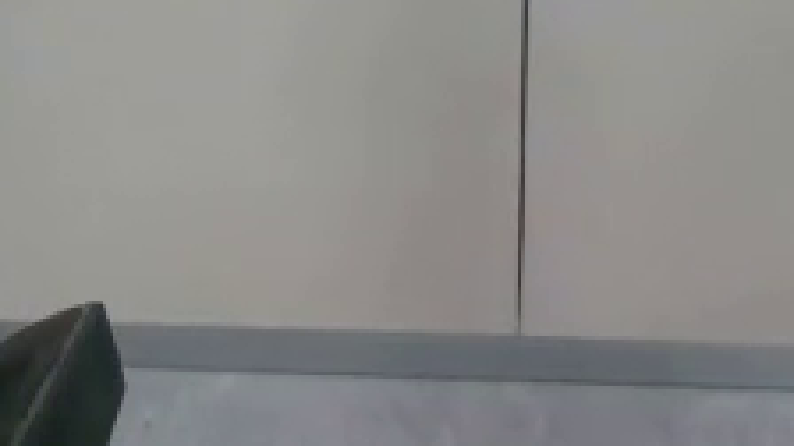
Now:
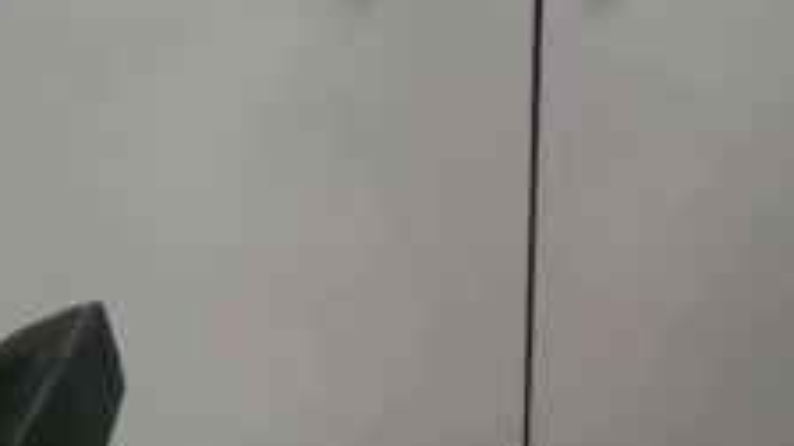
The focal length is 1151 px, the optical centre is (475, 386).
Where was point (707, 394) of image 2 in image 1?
[660, 108]
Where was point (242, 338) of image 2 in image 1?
[298, 60]
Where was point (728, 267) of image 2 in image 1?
out of view
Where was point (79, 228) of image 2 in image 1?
out of view
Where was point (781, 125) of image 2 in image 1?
out of view
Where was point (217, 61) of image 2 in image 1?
out of view
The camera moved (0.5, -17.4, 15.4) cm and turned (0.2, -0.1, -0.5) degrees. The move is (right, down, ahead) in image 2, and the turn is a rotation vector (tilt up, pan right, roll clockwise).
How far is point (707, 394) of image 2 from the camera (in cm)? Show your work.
Match in image 1: (660, 108)
Lens distortion: small
Corrected for the turn = (660, 108) rotated by (-0.2, 0.1, 0.5) degrees = (664, 114)
Disparity in y = 114 - 394 = -280 px
Pixels from centre = 114 - 386 = -272 px
Depth = (focal length * move down - pixels from centre * move ahead) / disparity = (1151 * (-17.4) - (-272) * 15.4) / (-280) = (-20027.4 - (-4188.8)) / (-280) = -15838.6 / (-280) = 56.6 cm
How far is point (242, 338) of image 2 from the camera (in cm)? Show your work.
Match in image 1: (298, 60)
Lens distortion: small
Corrected for the turn = (298, 60) rotated by (-0.2, 0.1, 0.5) degrees = (303, 63)
Disparity in y = 63 - 338 = -275 px
Pixels from centre = 63 - 386 = -323 px
Depth = (focal length * move down - pixels from centre * move ahead) / disparity = (1151 * (-17.4) - (-323) * 15.4) / (-275) = (-20027.4 - (-4974.2)) / (-275) = -15053.2 / (-275) = 54.7 cm
